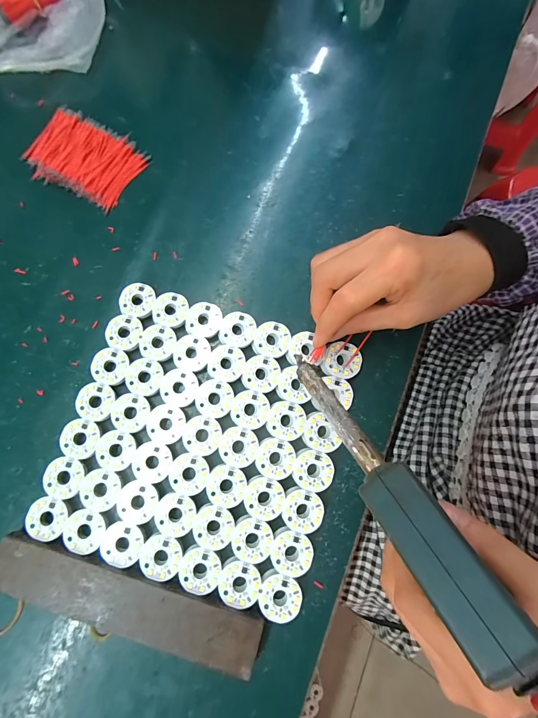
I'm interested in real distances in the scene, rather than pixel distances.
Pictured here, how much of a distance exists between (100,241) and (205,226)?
100 mm

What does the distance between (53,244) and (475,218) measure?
1.194ft

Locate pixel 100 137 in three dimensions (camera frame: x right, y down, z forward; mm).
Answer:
(-164, -214, 313)

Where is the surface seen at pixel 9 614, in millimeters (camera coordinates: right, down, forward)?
(-191, 188, 238)

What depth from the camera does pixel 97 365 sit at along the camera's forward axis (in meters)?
0.271

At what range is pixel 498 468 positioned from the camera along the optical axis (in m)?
0.226

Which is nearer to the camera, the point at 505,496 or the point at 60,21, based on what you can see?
the point at 505,496

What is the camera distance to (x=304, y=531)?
0.804 ft

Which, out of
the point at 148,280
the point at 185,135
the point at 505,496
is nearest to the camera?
the point at 505,496

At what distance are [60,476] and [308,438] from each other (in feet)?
0.647

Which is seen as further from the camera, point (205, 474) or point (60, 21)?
point (60, 21)

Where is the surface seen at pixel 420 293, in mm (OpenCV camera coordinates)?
(103, -45, 219)

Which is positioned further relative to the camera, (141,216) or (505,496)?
(141,216)

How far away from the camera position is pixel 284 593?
0.781ft

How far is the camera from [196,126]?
0.330 metres

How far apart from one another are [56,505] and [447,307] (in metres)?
0.327

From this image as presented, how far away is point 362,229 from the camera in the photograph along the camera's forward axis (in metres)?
0.306

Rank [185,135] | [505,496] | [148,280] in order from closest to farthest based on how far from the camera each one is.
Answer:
[505,496]
[148,280]
[185,135]

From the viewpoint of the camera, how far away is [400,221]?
1.004ft

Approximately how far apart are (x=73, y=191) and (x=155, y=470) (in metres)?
0.274

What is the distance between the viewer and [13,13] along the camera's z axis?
32.7 centimetres

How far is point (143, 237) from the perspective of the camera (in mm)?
306

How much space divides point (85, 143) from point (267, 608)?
0.433 m
